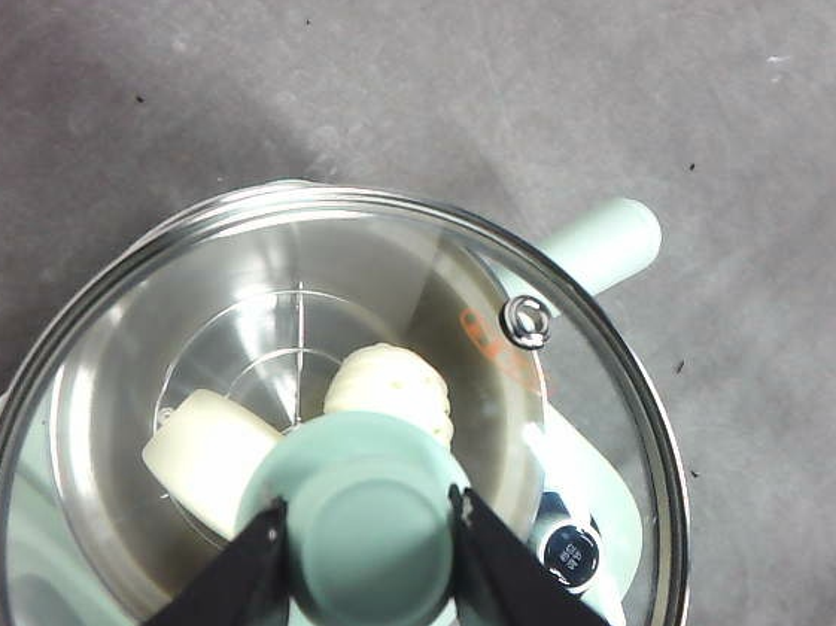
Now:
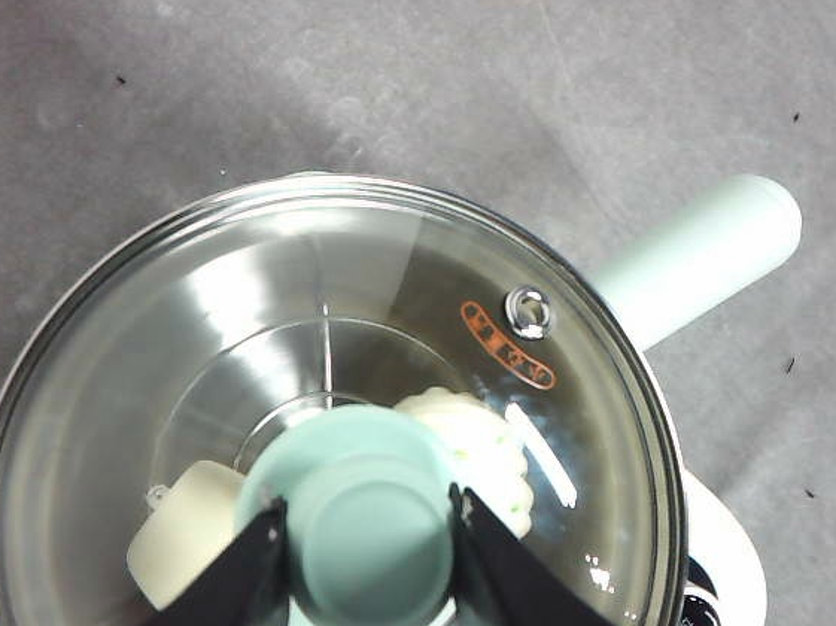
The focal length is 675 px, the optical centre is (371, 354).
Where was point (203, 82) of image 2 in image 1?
[208, 106]
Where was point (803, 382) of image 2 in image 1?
[691, 381]
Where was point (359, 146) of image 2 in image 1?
[334, 166]
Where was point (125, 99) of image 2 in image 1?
[143, 115]
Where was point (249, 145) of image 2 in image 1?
[243, 159]
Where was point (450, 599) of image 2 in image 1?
moved
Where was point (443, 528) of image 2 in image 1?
moved
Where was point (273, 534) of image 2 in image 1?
on the gripper
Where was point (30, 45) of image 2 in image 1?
[66, 66]
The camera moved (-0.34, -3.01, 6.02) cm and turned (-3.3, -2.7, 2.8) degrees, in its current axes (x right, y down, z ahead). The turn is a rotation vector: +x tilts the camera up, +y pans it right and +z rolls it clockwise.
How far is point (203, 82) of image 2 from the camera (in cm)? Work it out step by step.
In image 1: (208, 106)
Lens distortion: small
Corrected for the turn = (208, 106) rotated by (3.3, 2.7, -2.8) degrees = (225, 72)
Disparity in x = 225 - 203 = 22 px
Pixels from centre = 225 - 371 = -146 px
Depth = (focal length × move right - pixels from centre × move ahead) / disparity = (675 × (-0.34) - (-146) × 6.02) / 22 = (-229.5 - (-878.92)) / 22 = 649.42 / 22 = 29.5 cm
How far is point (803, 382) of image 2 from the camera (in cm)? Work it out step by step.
In image 1: (691, 381)
Lens distortion: small
Corrected for the turn = (691, 381) rotated by (3.3, 2.7, -2.8) degrees = (731, 325)
Disparity in x = 731 - 803 = -72 px
Pixels from centre = 731 - 371 = 360 px
Depth = (focal length × move right - pixels from centre × move ahead) / disparity = (675 × (-0.34) - 360 × 6.02) / (-72) = (-229.5 - 2167.2) / (-72) = -2396.7 / (-72) = 33.3 cm
